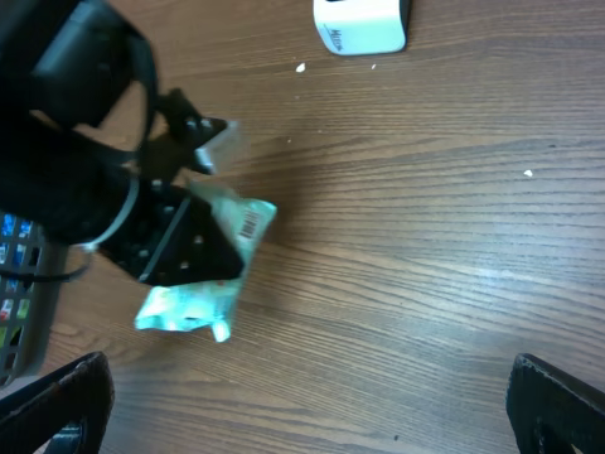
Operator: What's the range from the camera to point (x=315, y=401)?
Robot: The distance between the lens and point (x=315, y=401) is 40.7 cm.
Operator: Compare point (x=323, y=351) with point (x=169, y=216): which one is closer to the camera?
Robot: When point (x=323, y=351) and point (x=169, y=216) are compared by distance to the camera, the closer is point (x=169, y=216).
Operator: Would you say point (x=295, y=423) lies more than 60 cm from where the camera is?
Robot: No
